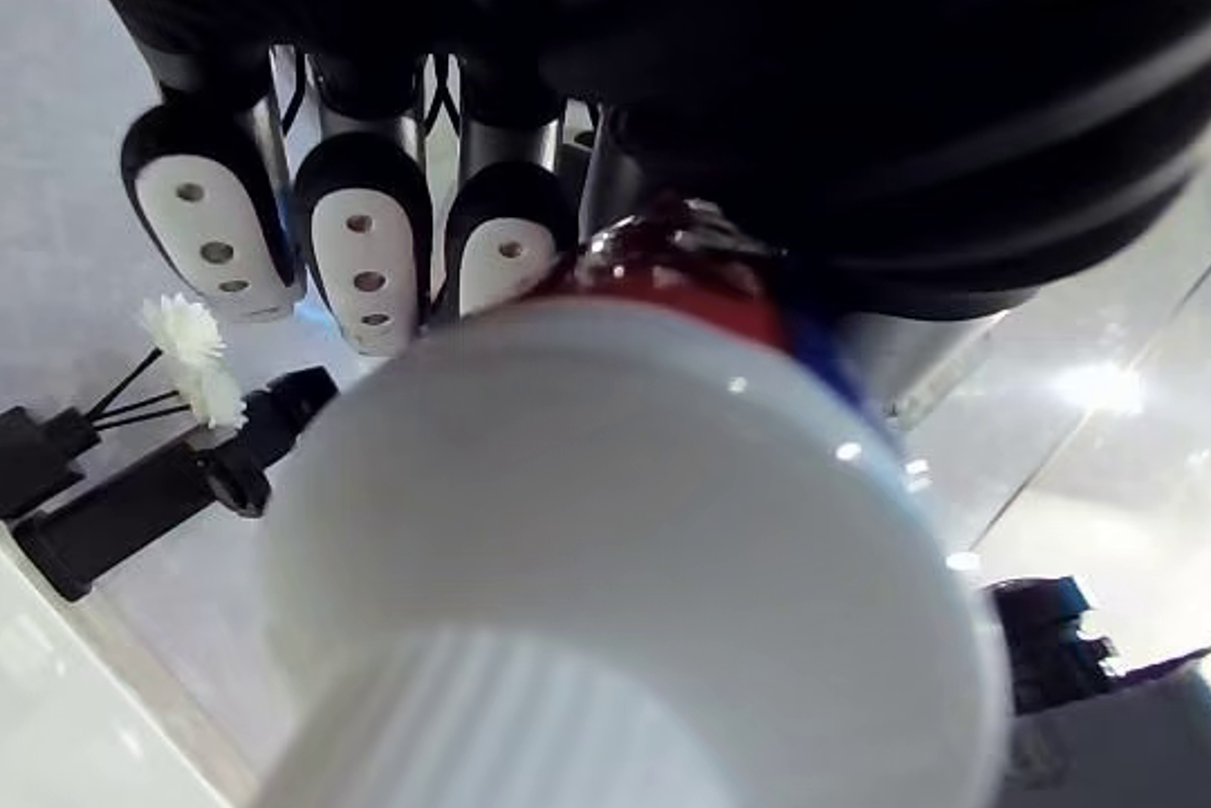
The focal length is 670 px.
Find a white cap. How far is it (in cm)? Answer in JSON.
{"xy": [638, 652], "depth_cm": 4.7}
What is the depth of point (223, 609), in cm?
43.8
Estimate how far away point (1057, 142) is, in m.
0.048
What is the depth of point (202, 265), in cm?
11.0
